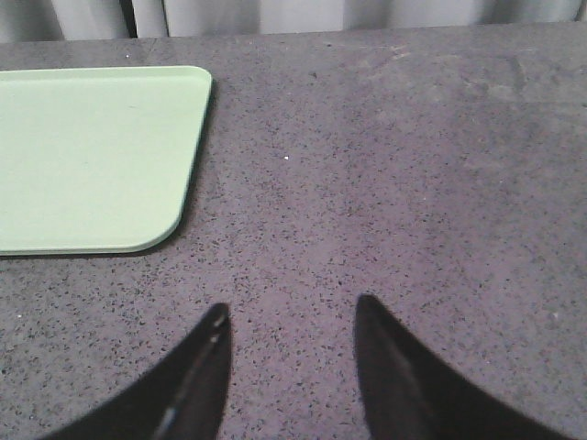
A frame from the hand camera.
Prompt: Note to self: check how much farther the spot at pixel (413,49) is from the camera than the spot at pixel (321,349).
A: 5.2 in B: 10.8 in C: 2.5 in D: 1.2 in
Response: B

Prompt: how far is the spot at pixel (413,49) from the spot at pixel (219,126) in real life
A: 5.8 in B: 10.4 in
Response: B

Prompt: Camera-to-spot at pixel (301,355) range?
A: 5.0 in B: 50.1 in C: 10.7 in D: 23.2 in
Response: C

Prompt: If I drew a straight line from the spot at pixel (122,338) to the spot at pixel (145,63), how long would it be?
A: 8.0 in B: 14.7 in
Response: B

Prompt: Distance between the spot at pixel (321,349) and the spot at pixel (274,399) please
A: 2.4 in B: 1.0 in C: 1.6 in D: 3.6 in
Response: C

